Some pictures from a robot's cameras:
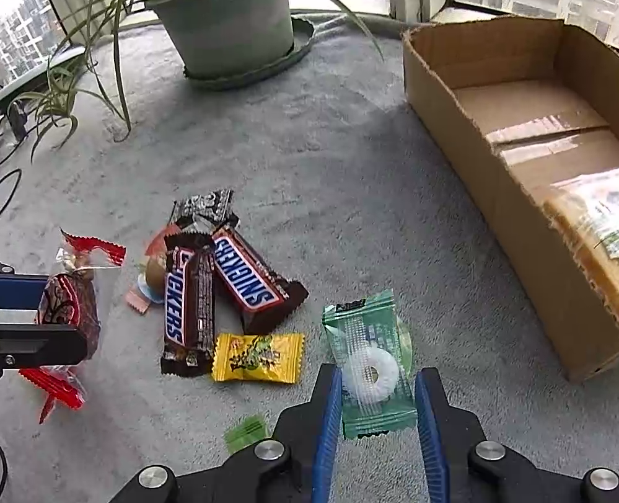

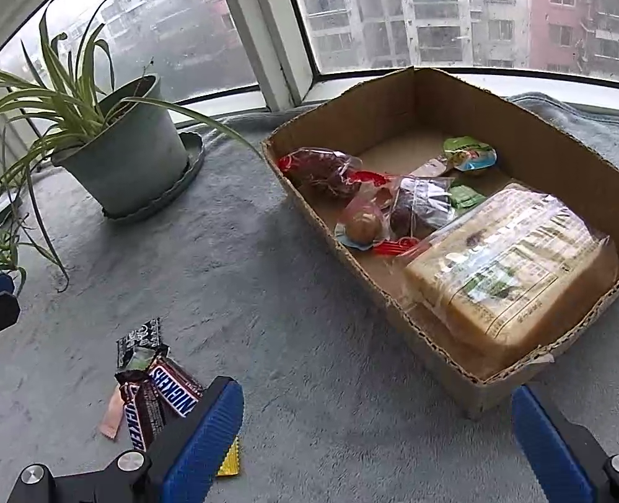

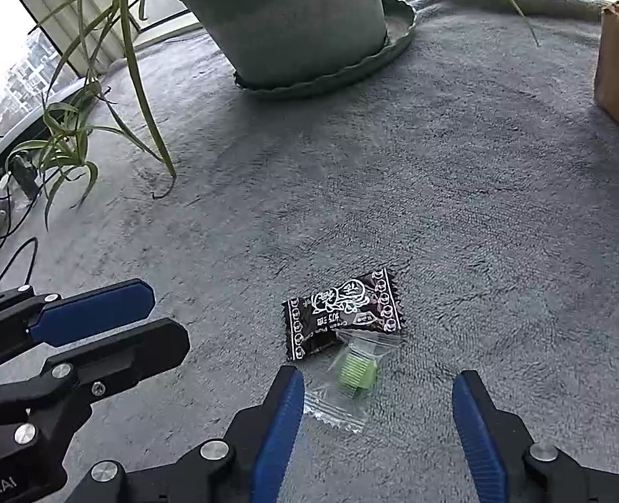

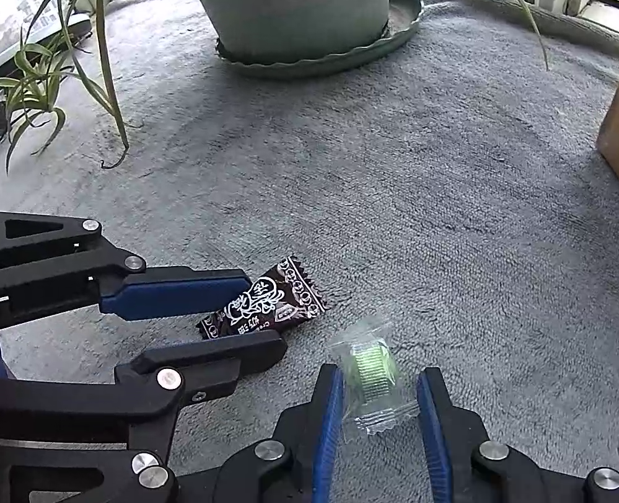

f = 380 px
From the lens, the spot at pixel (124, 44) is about thirty-seven centimetres away.
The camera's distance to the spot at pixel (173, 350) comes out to eleven centimetres.
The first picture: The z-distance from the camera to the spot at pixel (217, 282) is twenty-three centimetres.
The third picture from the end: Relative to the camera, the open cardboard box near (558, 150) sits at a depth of twenty-two centimetres.
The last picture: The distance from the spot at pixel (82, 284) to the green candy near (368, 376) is ten centimetres.
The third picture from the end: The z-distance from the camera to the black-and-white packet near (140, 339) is twenty-eight centimetres.
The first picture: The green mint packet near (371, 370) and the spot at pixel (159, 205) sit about twenty-three centimetres from each other.
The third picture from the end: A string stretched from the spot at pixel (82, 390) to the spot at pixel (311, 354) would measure twenty-two centimetres.
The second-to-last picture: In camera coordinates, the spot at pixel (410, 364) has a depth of thirteen centimetres.
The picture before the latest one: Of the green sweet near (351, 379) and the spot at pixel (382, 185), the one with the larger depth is the spot at pixel (382, 185).
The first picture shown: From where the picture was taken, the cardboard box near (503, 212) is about eighteen centimetres away.
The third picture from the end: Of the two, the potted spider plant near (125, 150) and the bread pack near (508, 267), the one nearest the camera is the bread pack.
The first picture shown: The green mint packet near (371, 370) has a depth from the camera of twelve centimetres.
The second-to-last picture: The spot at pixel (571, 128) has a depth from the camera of sixteen centimetres.
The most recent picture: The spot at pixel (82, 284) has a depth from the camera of twelve centimetres.
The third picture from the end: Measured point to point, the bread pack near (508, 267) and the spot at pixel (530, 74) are twenty-nine centimetres apart.
